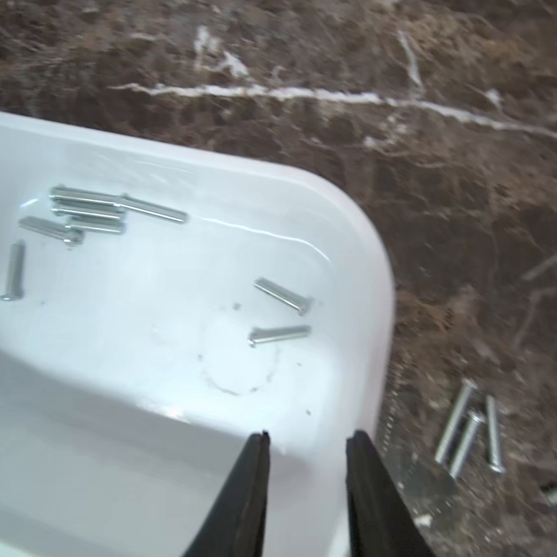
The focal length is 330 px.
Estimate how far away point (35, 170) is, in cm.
19.7
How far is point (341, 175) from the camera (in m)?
0.191
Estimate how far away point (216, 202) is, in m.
0.190
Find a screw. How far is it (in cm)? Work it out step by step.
Pixel: (15, 266)
Endpoints: (11, 300), (13, 244)
Size in pixels = sqrt((13 - 11)**2 + (300 - 244)**2) = 56 px
Actual size ~ 3.3 cm
Depth = focal length * actual size / size in pixels = 330 * 3.3 / 56 = 19.4 cm
